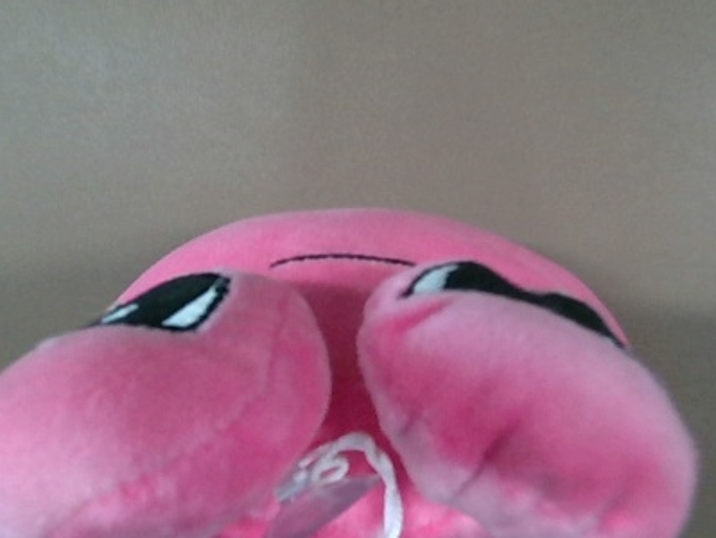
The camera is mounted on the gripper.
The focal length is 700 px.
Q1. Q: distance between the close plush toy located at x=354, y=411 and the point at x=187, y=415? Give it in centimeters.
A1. 5.3 centimeters

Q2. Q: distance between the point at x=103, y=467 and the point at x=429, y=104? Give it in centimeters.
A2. 20.7 centimeters

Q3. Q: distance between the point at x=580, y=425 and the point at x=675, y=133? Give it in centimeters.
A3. 20.3 centimeters

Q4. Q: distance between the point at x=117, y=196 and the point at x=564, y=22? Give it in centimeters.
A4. 19.0 centimeters

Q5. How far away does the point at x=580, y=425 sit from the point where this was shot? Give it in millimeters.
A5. 97 millimeters

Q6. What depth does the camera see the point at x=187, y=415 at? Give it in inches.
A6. 4.0 inches

